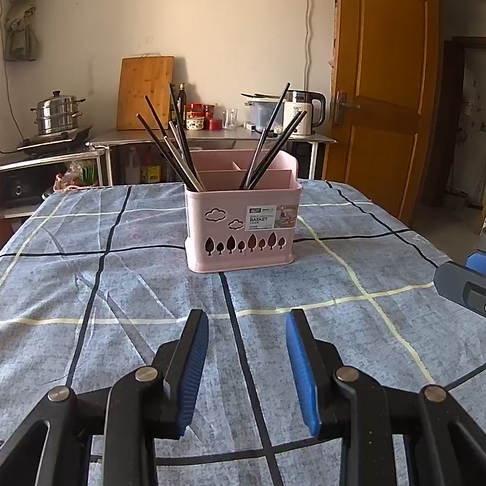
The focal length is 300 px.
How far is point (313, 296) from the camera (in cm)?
35.2
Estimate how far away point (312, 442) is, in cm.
18.7
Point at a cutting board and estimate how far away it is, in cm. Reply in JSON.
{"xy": [144, 75], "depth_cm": 141.9}
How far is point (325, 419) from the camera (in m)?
0.062
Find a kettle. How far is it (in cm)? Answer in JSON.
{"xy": [297, 99], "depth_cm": 130.8}
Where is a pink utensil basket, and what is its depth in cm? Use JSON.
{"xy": [235, 228], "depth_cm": 37.4}
